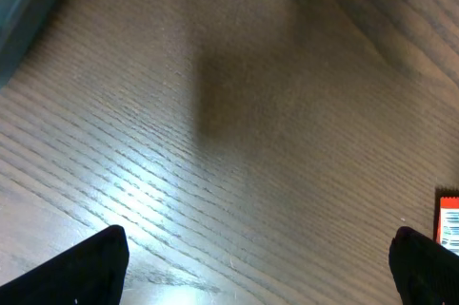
the red packet horizontal offset from tool tip	Right 14.2 centimeters
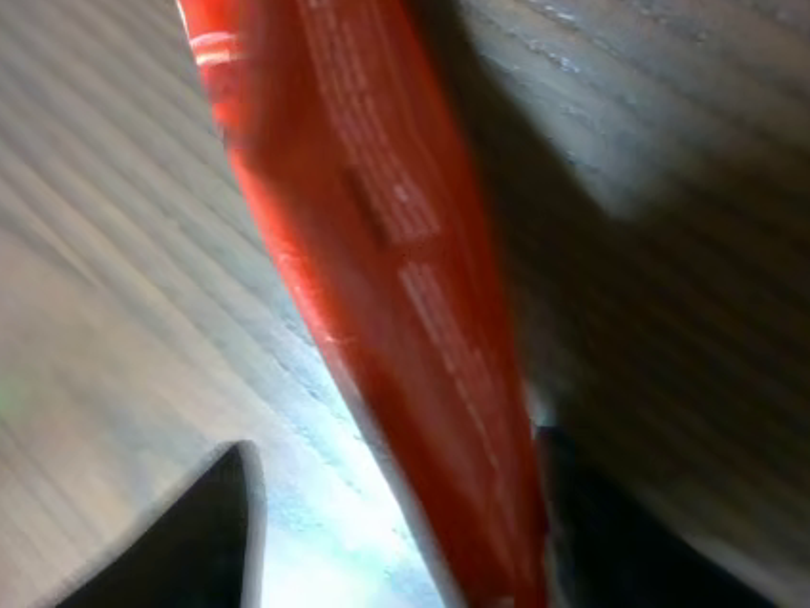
the red packet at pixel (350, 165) horizontal offset from tool tip	Left 0.4 centimeters
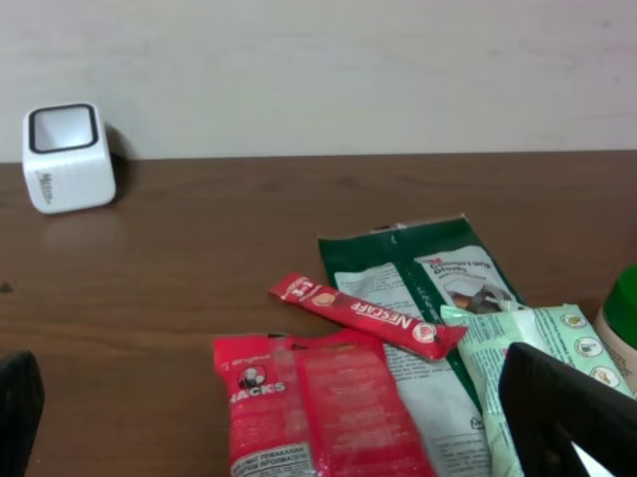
the pale green pouch horizontal offset from tool tip	Right 17.1 centimeters
